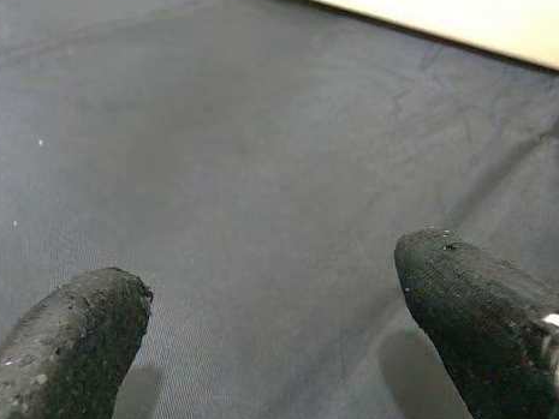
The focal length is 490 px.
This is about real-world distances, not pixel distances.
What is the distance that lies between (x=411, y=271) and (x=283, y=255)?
74mm

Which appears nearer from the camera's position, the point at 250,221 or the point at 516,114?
the point at 250,221

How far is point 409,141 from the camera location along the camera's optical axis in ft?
0.715

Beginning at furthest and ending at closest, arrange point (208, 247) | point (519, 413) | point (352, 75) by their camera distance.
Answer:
1. point (352, 75)
2. point (208, 247)
3. point (519, 413)

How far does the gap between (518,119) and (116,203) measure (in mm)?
188

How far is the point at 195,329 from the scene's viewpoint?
0.465 feet

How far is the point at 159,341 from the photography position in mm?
138

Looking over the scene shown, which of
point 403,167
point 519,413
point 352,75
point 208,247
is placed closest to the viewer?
point 519,413

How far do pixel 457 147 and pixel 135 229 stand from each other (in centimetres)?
14.1

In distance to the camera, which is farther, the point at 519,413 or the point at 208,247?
the point at 208,247

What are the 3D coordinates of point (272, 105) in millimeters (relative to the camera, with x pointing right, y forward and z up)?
(-4, 228, 48)

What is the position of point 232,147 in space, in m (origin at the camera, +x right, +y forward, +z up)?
(-0.020, 0.203, 0.026)

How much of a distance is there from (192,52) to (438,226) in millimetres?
157

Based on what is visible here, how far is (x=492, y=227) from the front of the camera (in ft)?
0.594

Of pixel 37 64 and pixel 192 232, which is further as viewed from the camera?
pixel 37 64

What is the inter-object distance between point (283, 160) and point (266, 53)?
0.090 m

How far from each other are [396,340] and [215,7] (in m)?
0.234

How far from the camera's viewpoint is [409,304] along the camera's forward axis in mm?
102

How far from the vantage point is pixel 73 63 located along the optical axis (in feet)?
0.781

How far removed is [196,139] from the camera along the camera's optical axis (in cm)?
20.4

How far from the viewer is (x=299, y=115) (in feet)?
0.734

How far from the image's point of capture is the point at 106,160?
18.9 cm

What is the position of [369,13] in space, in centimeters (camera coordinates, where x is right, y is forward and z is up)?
(5.8, 32.2, 12.6)
